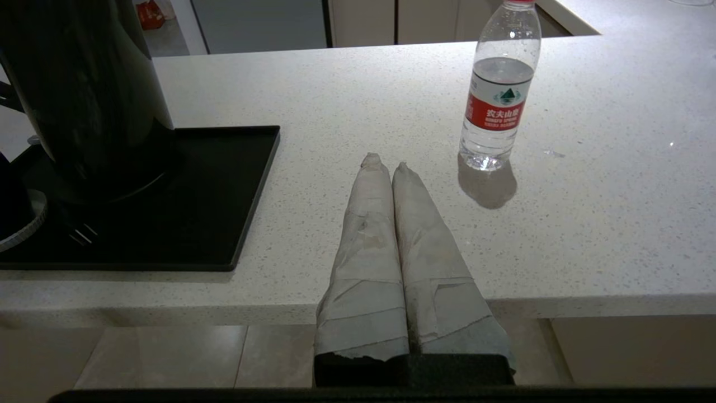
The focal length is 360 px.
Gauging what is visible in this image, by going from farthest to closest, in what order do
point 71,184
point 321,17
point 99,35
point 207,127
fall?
point 321,17 → point 207,127 → point 71,184 → point 99,35

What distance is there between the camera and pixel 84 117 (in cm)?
36.3

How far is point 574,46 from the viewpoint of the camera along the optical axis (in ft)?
2.14

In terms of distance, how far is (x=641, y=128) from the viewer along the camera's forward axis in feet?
1.55

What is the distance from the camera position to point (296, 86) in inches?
24.00

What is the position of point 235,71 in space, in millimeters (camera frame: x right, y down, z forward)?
(-228, -249, 661)

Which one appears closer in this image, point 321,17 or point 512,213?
point 512,213

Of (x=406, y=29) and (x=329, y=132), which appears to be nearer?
(x=329, y=132)

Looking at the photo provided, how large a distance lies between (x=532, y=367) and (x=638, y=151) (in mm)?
875

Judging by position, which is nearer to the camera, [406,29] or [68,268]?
[68,268]

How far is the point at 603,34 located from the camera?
2.216 ft

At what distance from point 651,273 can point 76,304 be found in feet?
1.77

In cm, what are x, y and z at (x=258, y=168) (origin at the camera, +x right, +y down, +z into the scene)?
(-12.8, -4.9, 45.8)

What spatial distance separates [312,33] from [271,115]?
1.26 m

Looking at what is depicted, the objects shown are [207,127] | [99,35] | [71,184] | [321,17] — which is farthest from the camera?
[321,17]

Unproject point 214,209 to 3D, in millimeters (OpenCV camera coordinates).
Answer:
(-164, 4, 410)

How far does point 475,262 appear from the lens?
0.35m

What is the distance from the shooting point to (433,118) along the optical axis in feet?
1.70

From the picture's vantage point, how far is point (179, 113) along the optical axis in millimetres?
566

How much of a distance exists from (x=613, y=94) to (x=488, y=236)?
1.189ft

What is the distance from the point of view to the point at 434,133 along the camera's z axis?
492 millimetres

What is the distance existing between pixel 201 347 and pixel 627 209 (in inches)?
44.96

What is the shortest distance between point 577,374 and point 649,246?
0.85m
